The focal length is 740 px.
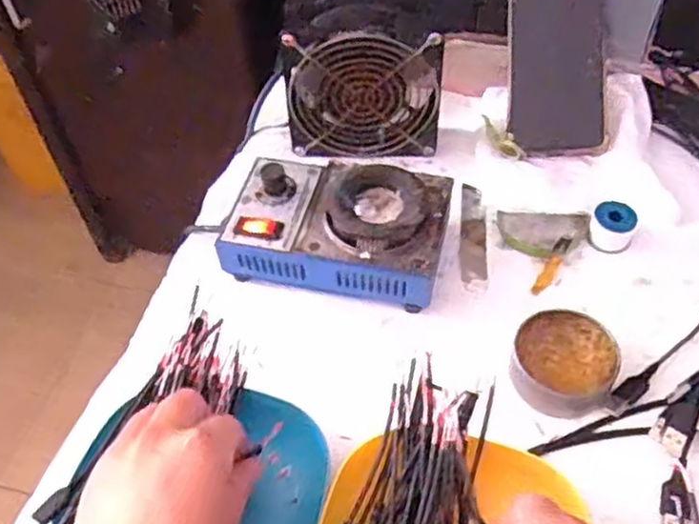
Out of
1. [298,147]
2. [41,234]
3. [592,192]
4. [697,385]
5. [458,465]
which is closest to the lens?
[458,465]

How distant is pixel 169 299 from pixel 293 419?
0.15 m

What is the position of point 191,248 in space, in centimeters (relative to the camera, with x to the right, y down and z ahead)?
(-11.8, -1.0, 55.3)

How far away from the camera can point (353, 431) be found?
1.487 ft

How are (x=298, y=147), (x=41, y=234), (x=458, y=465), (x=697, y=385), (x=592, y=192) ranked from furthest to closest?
1. (x=41, y=234)
2. (x=298, y=147)
3. (x=592, y=192)
4. (x=697, y=385)
5. (x=458, y=465)

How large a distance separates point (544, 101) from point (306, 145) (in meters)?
0.20

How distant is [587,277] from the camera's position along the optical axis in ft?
1.71

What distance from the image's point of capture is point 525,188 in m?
0.56

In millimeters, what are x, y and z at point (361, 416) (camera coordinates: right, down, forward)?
(8, 97, 463)

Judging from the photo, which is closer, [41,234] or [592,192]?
[592,192]

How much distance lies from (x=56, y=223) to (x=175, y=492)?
0.95 metres

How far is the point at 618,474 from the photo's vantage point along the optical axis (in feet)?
1.40

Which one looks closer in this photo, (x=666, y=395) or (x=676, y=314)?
(x=666, y=395)

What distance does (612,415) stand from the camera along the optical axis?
44.5 cm

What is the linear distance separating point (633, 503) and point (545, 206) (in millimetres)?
220

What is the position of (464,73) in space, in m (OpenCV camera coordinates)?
(0.103, -0.167, 0.656)

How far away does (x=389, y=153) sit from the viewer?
1.958 ft

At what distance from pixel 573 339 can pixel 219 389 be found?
0.726 feet

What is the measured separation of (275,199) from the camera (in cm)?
52.7

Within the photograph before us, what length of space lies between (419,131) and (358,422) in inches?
9.76

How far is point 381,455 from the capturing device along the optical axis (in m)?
0.41

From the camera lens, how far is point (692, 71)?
2.118 ft

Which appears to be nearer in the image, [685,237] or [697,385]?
[697,385]
